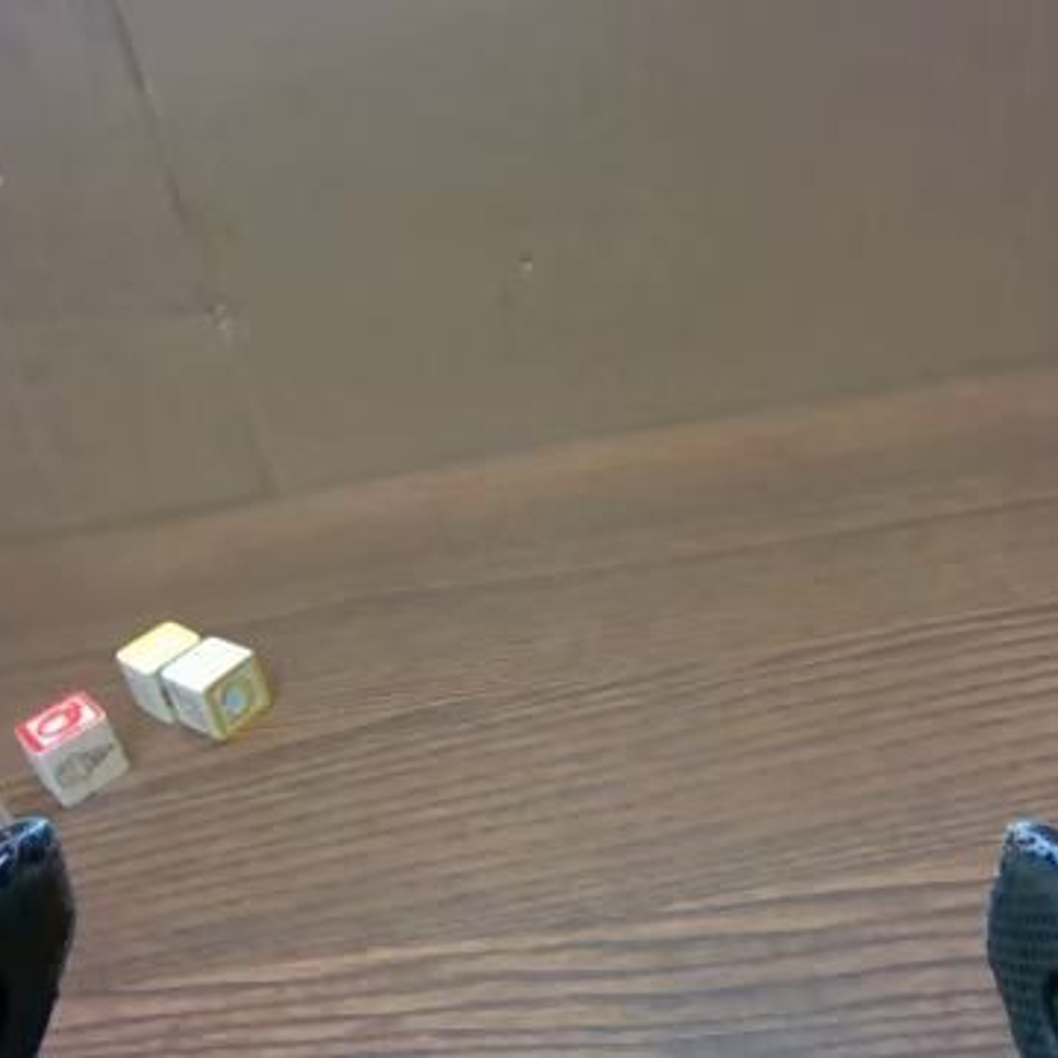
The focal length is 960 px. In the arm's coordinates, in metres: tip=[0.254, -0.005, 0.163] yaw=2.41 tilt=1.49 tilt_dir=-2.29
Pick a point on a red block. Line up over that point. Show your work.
Red block: at (69, 730)
Going straight down, the gripper lands: below the picture
Gap right in the picture: about -0.220 m
Gap up in the picture: about 0.233 m
Picture right, in the arm's axes = (cos(yaw), sin(yaw)) = (cos(2.41), sin(2.41)) = (-0.744, 0.668)
Picture up, in the arm's axes = (-sin(yaw), cos(yaw)) = (-0.668, -0.744)
Move = gap right * picture right + gap up * picture up = -0.220 * (-0.744, 0.668) + 0.233 * (-0.668, -0.744) = (0.008, -0.320) m
New position = tip + move = (0.254, -0.005) + (0.008, -0.320) = (0.262, -0.325) m
Length of the move = sqrt(0.008^2 + (-0.320)^2) = 0.320 m
Lined up to begin with (within 0.02 m)? 0.320 >= 0.02, so no
